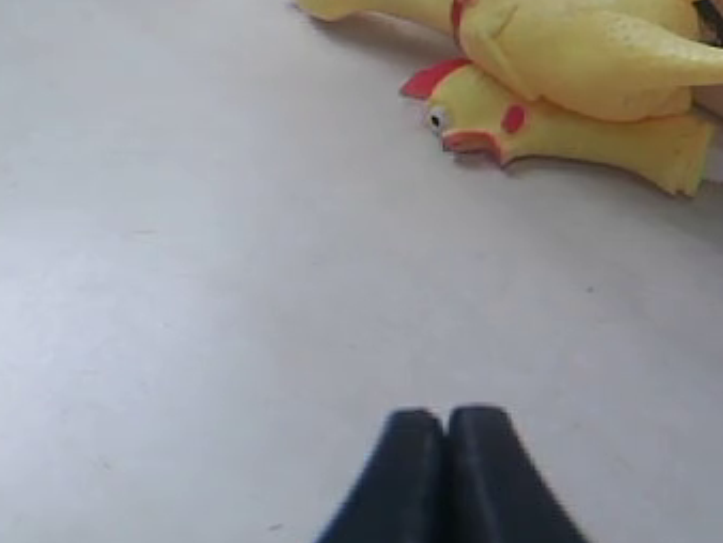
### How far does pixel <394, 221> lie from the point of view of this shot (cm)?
Maybe 53 cm.

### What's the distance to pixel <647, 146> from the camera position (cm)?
About 51 cm.

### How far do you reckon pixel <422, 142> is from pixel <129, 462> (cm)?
Estimated: 22 cm.

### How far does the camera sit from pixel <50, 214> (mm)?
Around 550 mm.

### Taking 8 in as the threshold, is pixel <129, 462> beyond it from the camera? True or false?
true

